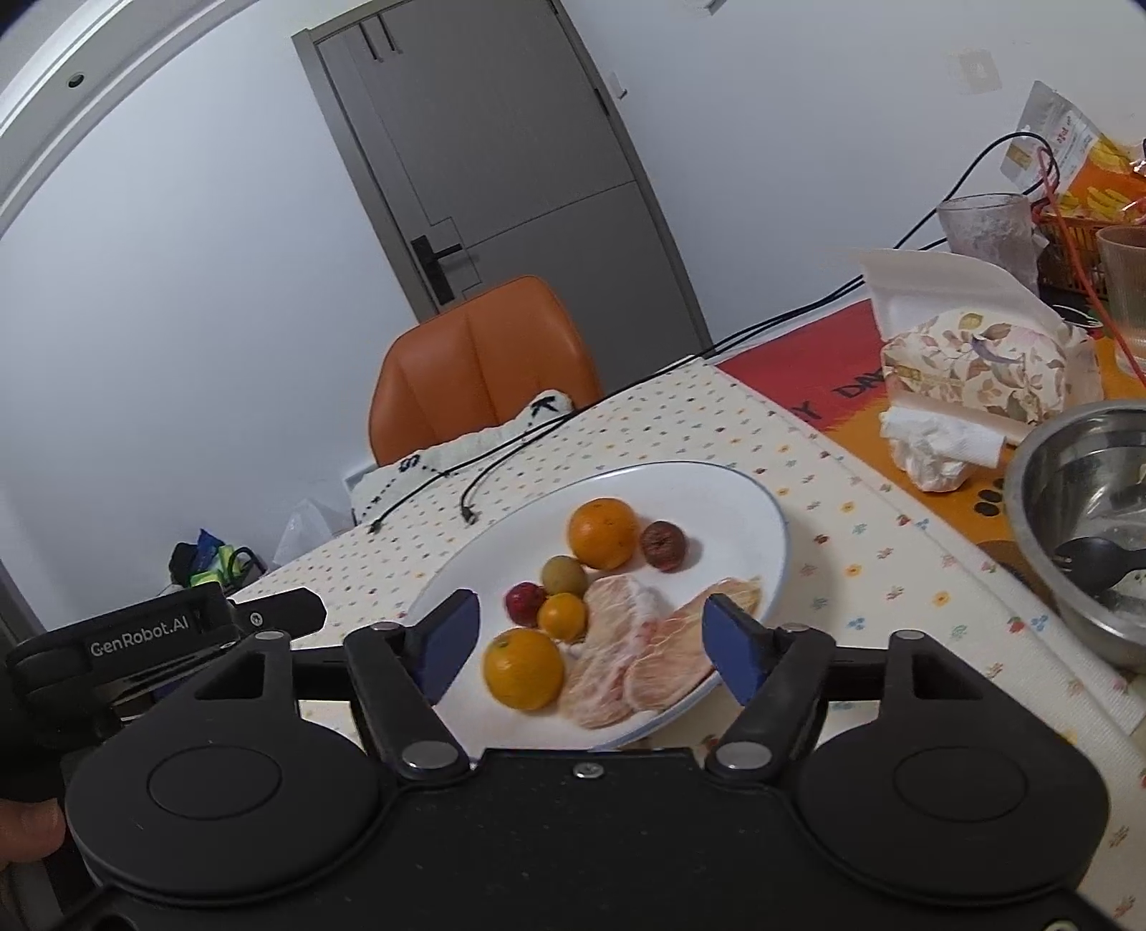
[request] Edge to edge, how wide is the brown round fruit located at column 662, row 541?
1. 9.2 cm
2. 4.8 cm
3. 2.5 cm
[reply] 3.
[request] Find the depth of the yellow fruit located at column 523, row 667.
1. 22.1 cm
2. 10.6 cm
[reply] 1.
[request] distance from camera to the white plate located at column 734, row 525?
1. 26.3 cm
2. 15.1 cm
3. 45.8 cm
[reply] 1.
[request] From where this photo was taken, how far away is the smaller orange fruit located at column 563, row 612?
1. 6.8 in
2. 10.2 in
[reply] 2.
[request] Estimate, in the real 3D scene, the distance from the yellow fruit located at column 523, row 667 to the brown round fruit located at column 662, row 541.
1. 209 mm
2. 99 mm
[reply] 2.
